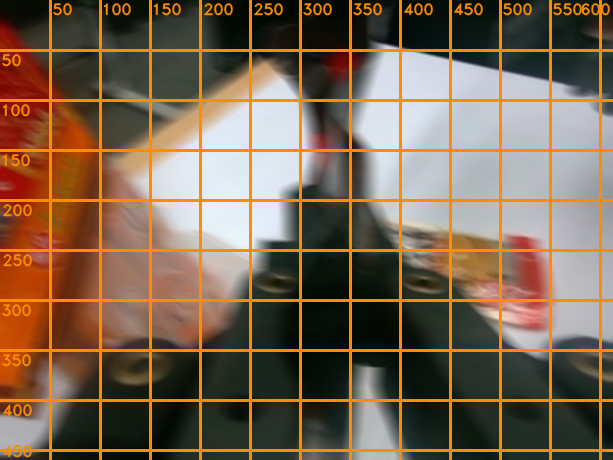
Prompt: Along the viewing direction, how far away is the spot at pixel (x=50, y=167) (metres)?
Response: 0.195 m

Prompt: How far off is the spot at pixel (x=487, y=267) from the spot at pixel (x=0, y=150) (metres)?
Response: 0.341 m

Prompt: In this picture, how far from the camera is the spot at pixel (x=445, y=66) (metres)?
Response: 0.616 m

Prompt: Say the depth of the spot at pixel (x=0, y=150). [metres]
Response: 0.173 m

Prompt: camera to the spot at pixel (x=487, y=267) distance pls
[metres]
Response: 0.352 m

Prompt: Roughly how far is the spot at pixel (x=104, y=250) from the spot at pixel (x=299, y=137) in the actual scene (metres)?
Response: 0.345 m

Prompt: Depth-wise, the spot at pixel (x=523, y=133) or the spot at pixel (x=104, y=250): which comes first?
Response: The spot at pixel (x=104, y=250)

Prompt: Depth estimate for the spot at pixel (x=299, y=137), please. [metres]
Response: 0.506 m

